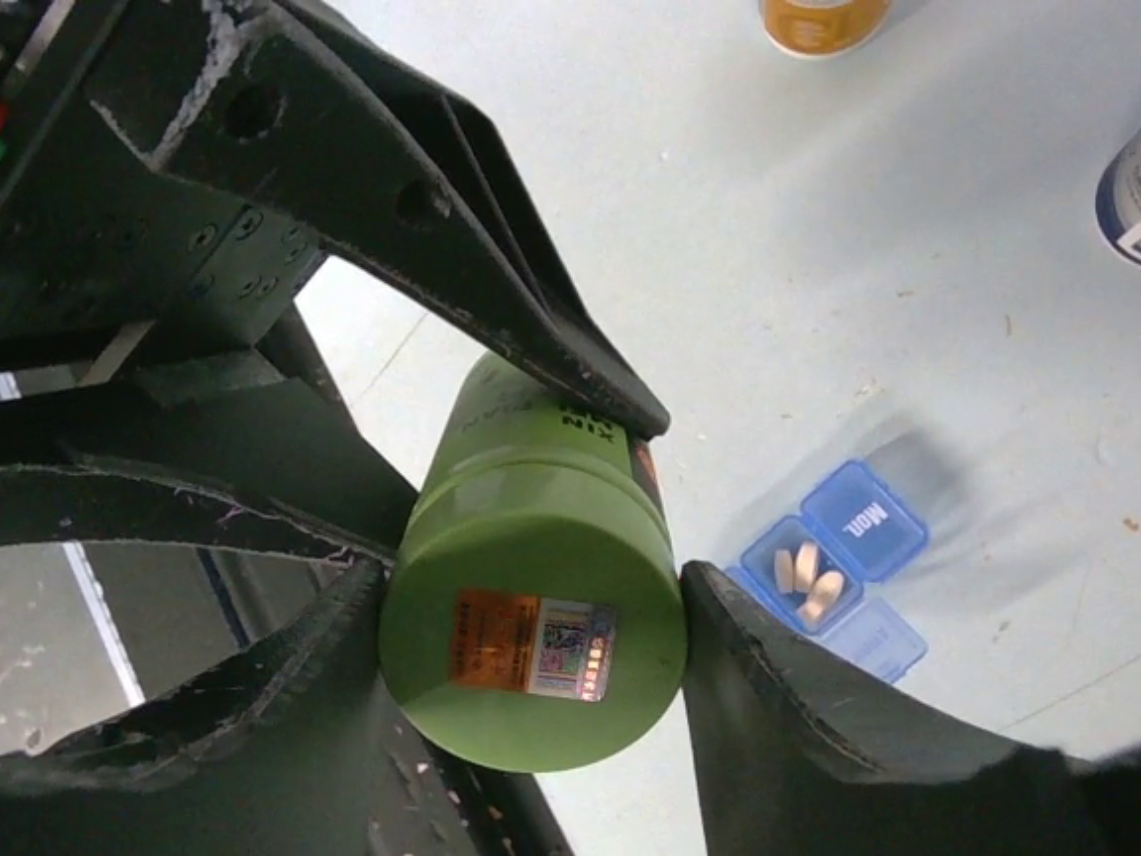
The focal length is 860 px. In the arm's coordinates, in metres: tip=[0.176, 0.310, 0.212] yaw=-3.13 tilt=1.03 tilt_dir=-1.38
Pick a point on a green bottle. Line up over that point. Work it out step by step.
Green bottle: pixel (535, 639)
Going straight down, the gripper lands at: (678, 577)
Error right in the image ≈ 0.005 m (measured parallel to the ground, though from here the point appears left of the landing spot)
Error up in the image ≈ -0.010 m
Image right, in the arm's axes = (cos(yaw), sin(yaw)) = (cos(-3.13), sin(-3.13)) = (-1.000, -0.012)
Image up, in the arm's axes = (-sin(yaw), cos(yaw)) = (0.012, -1.000)
Move = error right × image right + error up × image up = 0.005 × (-1.000, -0.012) + (-0.010) × (0.012, -1.000) = (-0.005, 0.010) m
Target = tip + move = (0.176, 0.310) + (-0.005, 0.010) = (0.171, 0.320) m
Distance to move = √((-0.005)² + 0.010²) = 0.011 m
Lined up before the move (within 0.02 m)? 0.011 < 0.02, so yes
